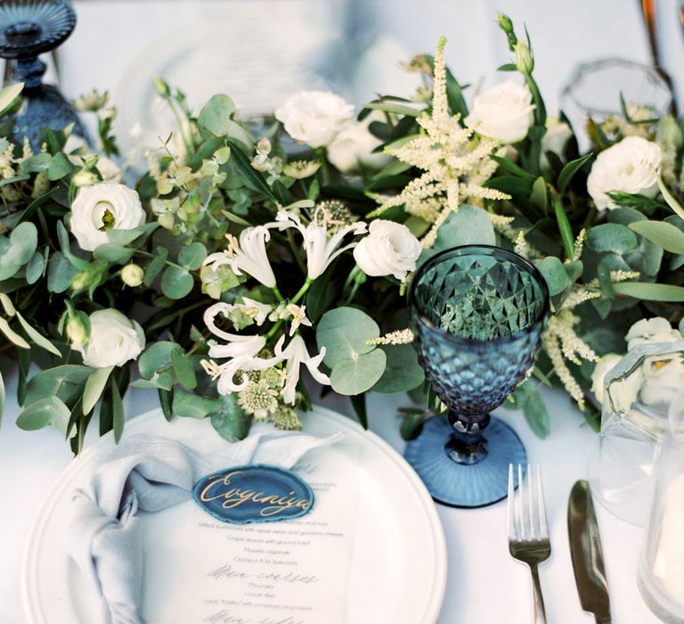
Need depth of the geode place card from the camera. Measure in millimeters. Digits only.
732
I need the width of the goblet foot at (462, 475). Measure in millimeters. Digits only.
78
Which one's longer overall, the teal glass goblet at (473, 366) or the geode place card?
teal glass goblet
